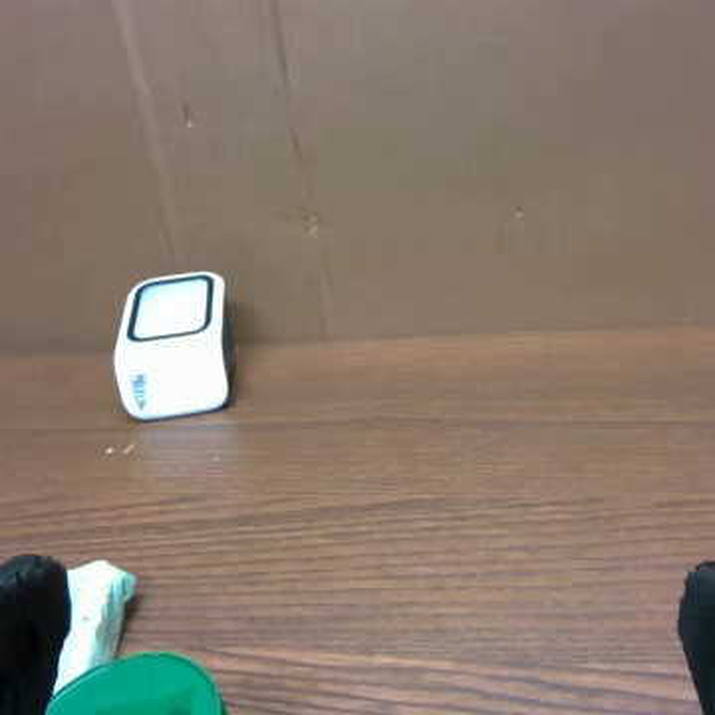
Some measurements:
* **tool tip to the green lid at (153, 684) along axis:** 7 centimeters
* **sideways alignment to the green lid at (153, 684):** left: 7 centimeters
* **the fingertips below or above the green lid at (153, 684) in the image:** above
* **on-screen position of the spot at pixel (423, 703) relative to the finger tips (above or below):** below
